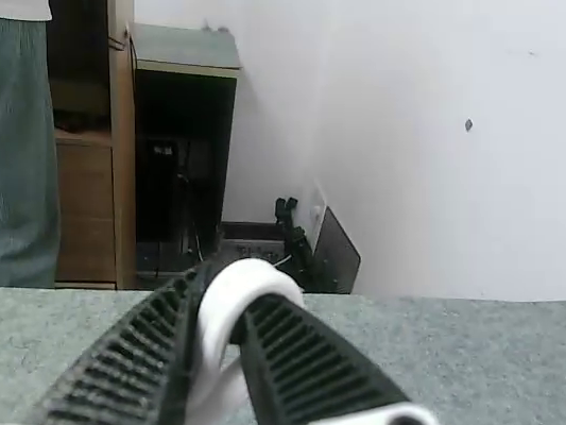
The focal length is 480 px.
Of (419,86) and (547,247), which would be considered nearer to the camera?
(547,247)

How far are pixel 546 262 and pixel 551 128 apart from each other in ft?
0.567

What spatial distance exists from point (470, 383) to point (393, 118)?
752 millimetres

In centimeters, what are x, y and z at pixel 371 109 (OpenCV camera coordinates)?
(20.7, -24.1, 114.3)

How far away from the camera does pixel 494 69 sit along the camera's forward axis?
2.433ft

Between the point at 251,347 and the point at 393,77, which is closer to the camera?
the point at 251,347

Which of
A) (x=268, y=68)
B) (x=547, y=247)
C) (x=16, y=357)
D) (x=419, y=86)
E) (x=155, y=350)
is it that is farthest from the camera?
(x=268, y=68)

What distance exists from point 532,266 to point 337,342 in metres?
0.644

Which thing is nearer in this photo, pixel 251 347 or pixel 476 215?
pixel 251 347

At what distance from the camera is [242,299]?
113mm

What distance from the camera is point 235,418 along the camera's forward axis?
0.311 metres

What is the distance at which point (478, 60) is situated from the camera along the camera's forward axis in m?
0.778

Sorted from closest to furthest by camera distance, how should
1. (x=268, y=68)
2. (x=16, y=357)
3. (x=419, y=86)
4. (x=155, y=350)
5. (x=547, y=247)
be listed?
(x=155, y=350), (x=16, y=357), (x=547, y=247), (x=419, y=86), (x=268, y=68)

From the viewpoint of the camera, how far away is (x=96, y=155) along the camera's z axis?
110.6 cm

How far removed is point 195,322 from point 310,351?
0.102 feet

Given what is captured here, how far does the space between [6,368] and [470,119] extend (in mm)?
728

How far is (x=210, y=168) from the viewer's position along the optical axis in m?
1.532

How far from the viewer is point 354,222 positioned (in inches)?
48.03

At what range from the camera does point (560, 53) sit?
62.3cm

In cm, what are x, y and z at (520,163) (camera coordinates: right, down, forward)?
(32.8, -6.8, 68.3)

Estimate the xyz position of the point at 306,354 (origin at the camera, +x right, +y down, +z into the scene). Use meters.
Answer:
(0.005, 0.029, 0.098)

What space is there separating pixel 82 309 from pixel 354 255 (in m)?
0.877

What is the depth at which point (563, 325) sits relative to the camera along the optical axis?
0.443 meters
